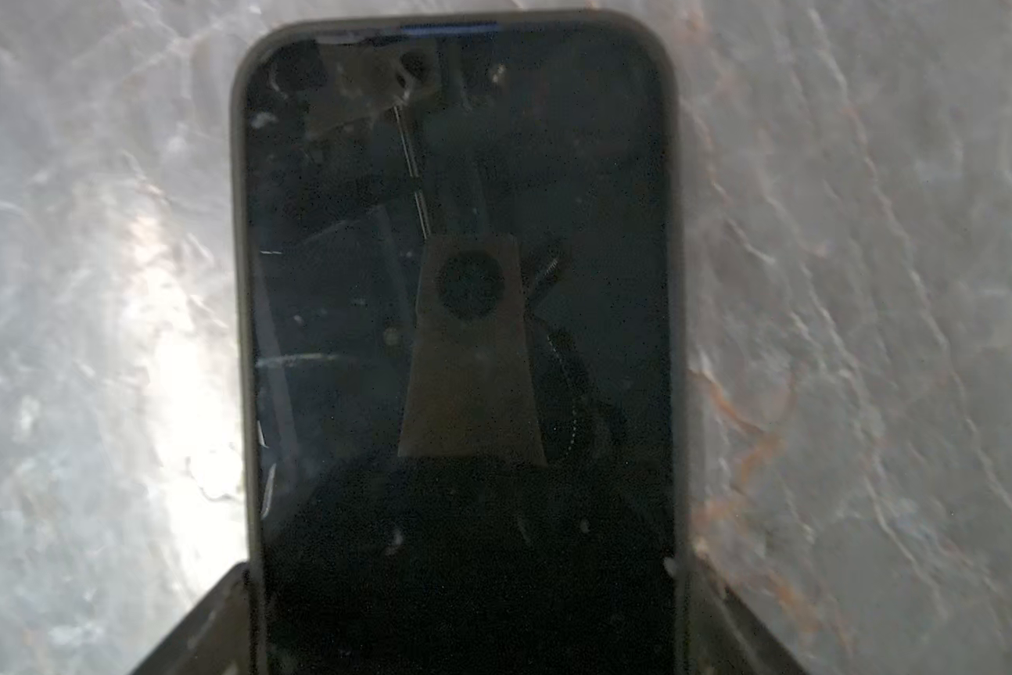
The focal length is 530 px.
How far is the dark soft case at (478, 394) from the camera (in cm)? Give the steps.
Actual size ≈ 7.8 cm
Opposite edges: (243, 404), (684, 387)
Apparent size = sqrt((684 - 243)^2 + (404 - 387)^2) = 441 px
Depth = focal length * actual size / apparent size = 530 * 7.8 / 441 = 9.4 cm
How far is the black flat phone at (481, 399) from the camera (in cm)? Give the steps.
Actual size ≈ 7.5 cm
Opposite edges: (245, 407), (671, 394)
Apparent size = sqrt((671 - 245)^2 + (407 - 394)^2) = 426 px
Depth = focal length * actual size / apparent size = 530 * 7.5 / 426 = 9.3 cm
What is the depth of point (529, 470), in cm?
9.3
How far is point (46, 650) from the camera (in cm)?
9.8
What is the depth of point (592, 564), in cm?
9.4
